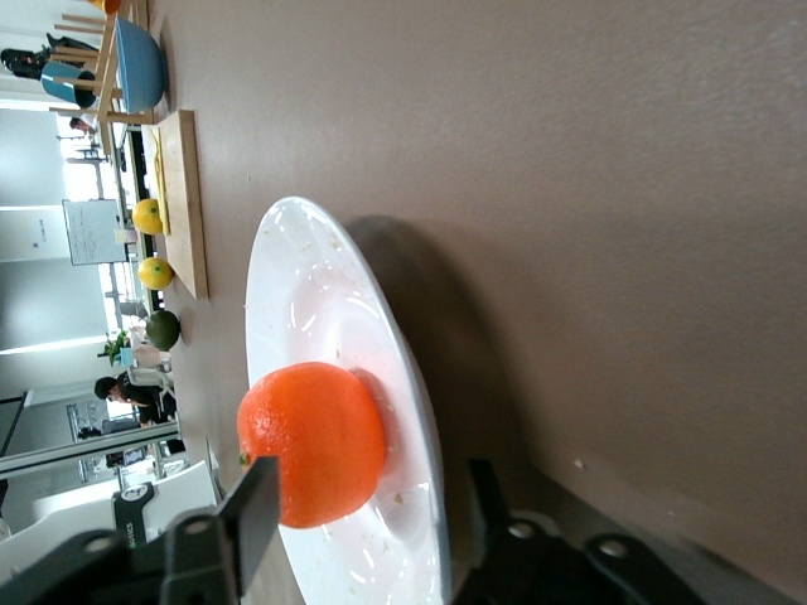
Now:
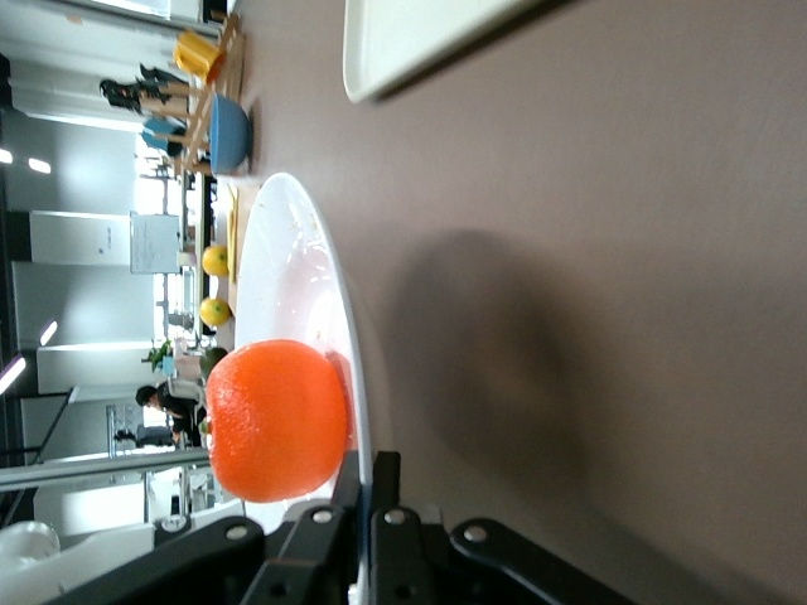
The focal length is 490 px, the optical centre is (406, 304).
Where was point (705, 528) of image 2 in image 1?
[717, 252]
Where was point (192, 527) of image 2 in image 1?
[155, 496]
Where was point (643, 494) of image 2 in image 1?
[631, 248]
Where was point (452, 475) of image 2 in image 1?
hidden
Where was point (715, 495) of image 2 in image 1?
[729, 201]
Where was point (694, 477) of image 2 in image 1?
[697, 190]
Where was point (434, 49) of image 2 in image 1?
out of view
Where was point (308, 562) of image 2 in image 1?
on the gripper
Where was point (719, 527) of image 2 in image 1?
[736, 242]
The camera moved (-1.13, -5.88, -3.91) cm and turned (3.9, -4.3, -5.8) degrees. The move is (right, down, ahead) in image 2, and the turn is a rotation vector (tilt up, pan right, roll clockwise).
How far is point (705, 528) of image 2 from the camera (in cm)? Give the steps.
Match in image 1: (717, 252)
Lens distortion: small
With the camera's turn undone = (717, 252) rotated by (-3.9, 4.3, 5.8) degrees = (772, 319)
Parallax in y = 319 − 528 = -209 px
Pixels from centre = 319 − 304 = 15 px
Depth = (focal length × move down − pixels from centre × move ahead) / parallax = (490 × (-5.88) − 15 × (-3.91)) / (-209) = (-2881.2 − (-58.65)) / (-209) = -2822.55 / (-209) = 13.5 cm
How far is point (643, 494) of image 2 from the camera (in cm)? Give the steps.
Match in image 1: (631, 248)
Lens distortion: small
With the camera's turn undone = (631, 248) rotated by (-3.9, 4.3, 5.8) degrees = (679, 306)
Parallax in y = 306 − 494 = -188 px
Pixels from centre = 306 − 304 = 2 px
Depth = (focal length × move down − pixels from centre × move ahead) / parallax = (490 × (-5.88) − 2 × (-3.91)) / (-188) = (-2881.2 − (-7.82)) / (-188) = -2873.38 / (-188) = 15.3 cm
